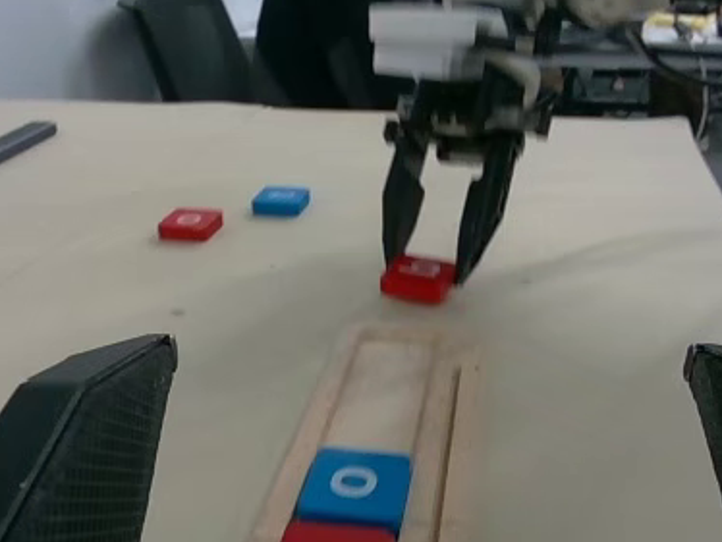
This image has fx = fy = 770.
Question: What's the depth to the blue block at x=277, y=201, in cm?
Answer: The blue block at x=277, y=201 sits about 51.7 centimeters away.

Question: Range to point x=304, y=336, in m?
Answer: 0.368 meters, roughly.

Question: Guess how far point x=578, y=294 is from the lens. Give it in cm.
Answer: Roughly 40.1 centimeters from the viewpoint.

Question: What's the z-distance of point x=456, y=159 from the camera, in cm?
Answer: Approximately 37.8 centimeters.

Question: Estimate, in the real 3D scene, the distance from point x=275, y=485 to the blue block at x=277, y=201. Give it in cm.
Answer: My estimate is 28.5 centimeters.

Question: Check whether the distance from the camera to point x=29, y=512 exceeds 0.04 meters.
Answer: yes

